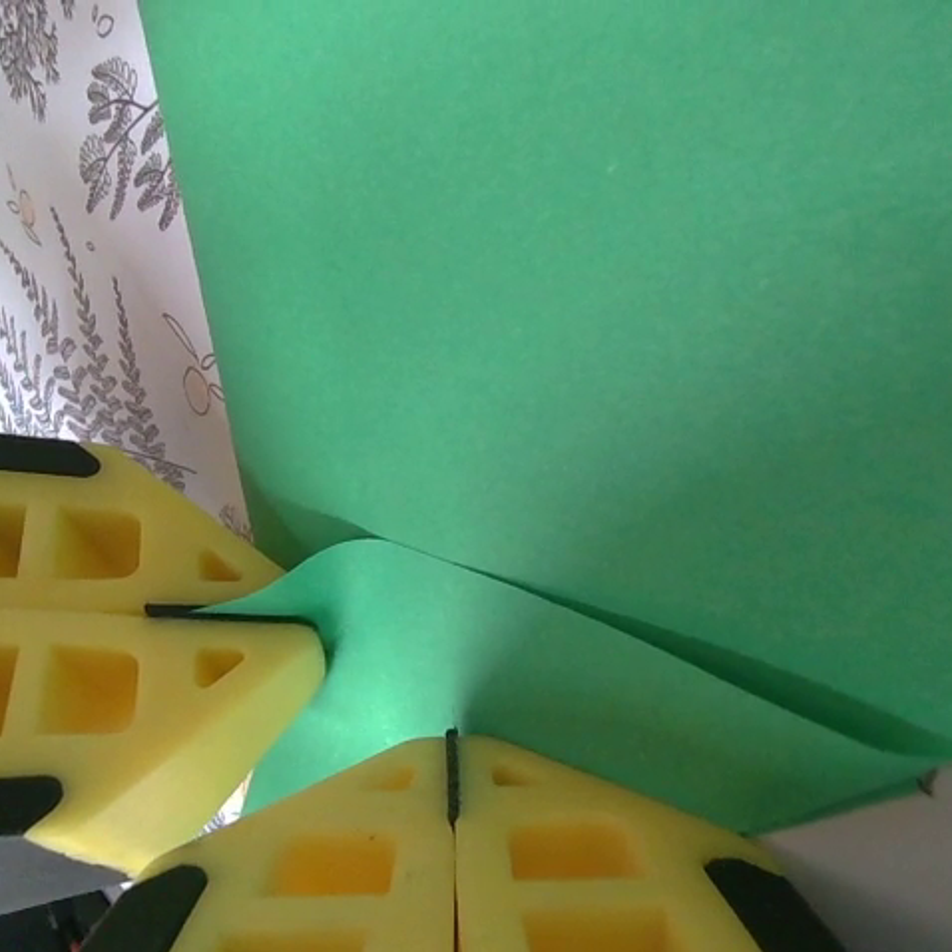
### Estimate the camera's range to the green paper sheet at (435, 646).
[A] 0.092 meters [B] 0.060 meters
[A]

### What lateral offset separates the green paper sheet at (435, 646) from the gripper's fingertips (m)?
Left 0.002 meters

